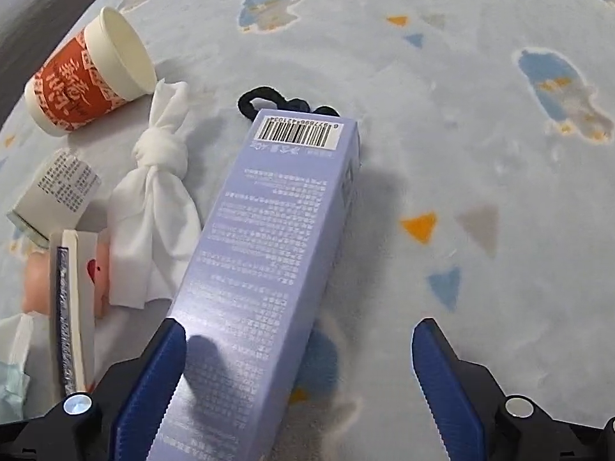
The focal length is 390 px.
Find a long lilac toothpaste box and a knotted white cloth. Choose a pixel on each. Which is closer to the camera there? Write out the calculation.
Long lilac toothpaste box: pixel (249, 296), depth ≈ 12.9 cm
Knotted white cloth: pixel (153, 216), depth ≈ 17.6 cm
Comparison: 12.9 < 17.6
Closer to the camera: long lilac toothpaste box
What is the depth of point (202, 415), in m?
0.11
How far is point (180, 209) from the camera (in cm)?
18.6
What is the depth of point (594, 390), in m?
0.11
